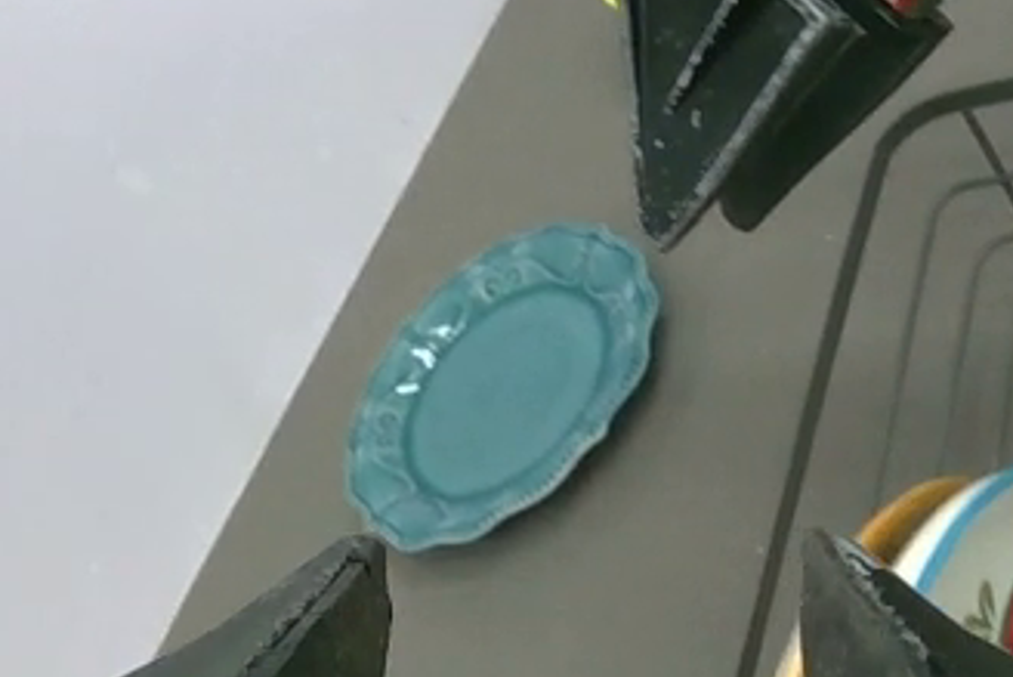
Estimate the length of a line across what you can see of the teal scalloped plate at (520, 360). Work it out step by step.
Actual size: about 19.8 cm
Edges: (368, 518), (635, 251)
Size in the image = sqrt((635 - 368)^2 + (518 - 251)^2) = 378 px
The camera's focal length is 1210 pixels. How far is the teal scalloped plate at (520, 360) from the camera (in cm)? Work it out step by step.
Depth = focal length * actual size / size in the image = 1210 * 19.8 / 378 = 63.4 cm
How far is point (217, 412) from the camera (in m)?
0.764
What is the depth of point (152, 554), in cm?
73.3
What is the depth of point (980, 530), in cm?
26.3
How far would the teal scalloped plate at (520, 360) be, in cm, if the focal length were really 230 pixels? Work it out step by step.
Depth = focal length * actual size / size in the image = 230 * 19.8 / 378 = 12.0 cm
